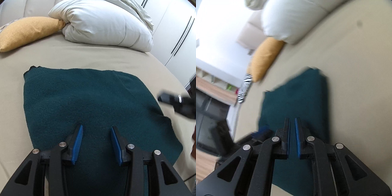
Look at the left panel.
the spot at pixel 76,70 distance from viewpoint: 169 millimetres
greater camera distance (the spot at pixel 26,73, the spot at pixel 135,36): the spot at pixel 135,36
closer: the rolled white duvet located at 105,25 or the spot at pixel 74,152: the spot at pixel 74,152
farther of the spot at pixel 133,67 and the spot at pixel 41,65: the spot at pixel 133,67
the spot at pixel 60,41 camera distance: 306 millimetres
